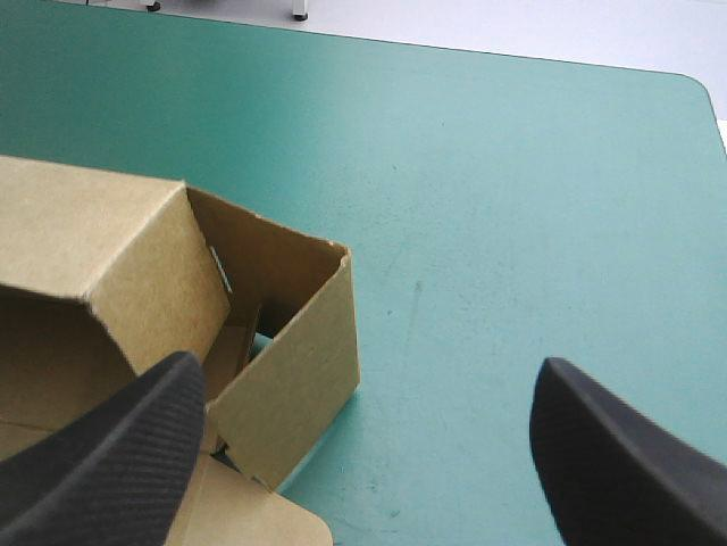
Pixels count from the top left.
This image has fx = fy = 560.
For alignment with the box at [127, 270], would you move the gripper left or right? Should be left.
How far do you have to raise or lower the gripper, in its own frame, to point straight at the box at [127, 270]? Go 47 mm down.
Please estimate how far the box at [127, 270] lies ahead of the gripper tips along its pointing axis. 179 mm forward.
